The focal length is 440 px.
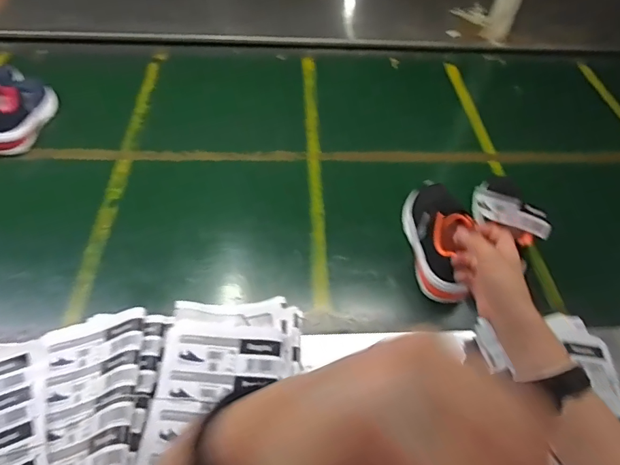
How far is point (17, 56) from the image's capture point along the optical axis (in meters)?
1.072

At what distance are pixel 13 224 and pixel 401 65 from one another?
2.884ft

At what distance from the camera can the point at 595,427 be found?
39.7 cm

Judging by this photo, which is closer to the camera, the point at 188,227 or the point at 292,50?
the point at 188,227

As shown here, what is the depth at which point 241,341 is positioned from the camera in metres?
0.539

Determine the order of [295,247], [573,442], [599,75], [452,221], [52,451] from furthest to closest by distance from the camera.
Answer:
[599,75] > [295,247] > [452,221] > [52,451] > [573,442]

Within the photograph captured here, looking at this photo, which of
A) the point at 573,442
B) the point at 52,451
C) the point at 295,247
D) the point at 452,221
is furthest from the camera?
the point at 295,247

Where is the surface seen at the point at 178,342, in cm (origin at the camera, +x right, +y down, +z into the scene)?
(-15.9, 13.2, 53.8)

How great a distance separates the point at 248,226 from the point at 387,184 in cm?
25.0

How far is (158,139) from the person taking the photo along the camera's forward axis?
0.870m

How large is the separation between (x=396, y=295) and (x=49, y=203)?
2.027 feet

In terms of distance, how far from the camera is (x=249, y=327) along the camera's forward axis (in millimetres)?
556

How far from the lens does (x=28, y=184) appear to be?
0.787 meters

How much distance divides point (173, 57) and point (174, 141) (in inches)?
10.90

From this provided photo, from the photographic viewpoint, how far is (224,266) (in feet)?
2.276

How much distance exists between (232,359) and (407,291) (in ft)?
0.991

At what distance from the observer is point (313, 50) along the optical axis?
105.1 cm

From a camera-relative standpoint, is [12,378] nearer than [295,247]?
Yes

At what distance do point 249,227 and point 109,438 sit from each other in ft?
1.183

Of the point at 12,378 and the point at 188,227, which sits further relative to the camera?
the point at 188,227

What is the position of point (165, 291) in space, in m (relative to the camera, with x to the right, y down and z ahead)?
(-0.216, 0.088, 0.663)

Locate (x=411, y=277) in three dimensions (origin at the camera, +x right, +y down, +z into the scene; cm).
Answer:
(16.1, 7.1, 69.0)

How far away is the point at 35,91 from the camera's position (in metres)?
0.867
